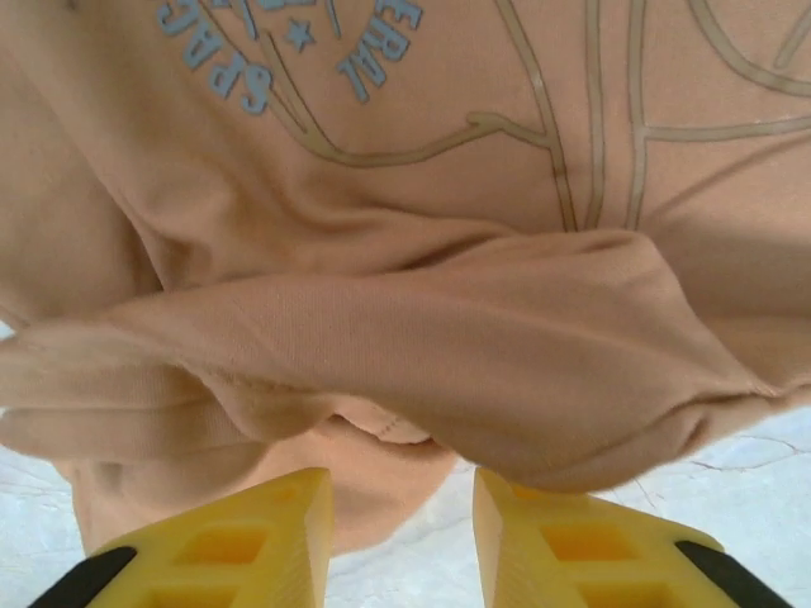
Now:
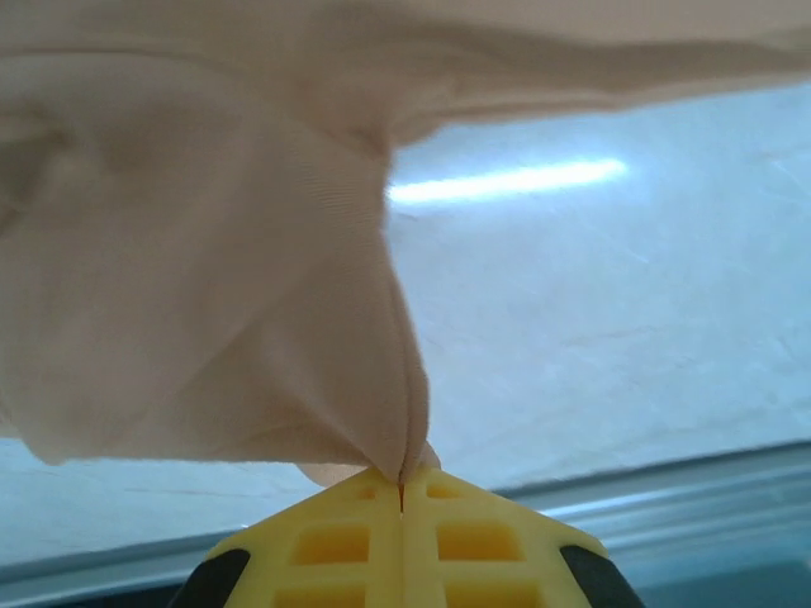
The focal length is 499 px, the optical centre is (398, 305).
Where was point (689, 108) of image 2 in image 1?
out of view
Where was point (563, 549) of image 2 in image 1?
on the gripper
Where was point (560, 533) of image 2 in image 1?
on the gripper
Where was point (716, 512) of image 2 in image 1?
out of view
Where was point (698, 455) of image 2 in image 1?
out of view
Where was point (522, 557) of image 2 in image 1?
on the gripper
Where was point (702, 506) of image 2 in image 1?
out of view
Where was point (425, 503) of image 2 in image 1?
on the gripper
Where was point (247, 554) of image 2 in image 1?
on the gripper
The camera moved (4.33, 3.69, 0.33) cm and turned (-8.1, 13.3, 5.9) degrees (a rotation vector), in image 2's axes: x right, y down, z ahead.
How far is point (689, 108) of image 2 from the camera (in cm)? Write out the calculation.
Same point in image 1: out of view, so can't triangulate
Depth by eye ≈ 12.4 cm
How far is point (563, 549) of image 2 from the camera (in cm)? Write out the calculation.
Same point in image 1: it moves with the camera, so can't triangulate
Depth by eye ≈ 6.2 cm
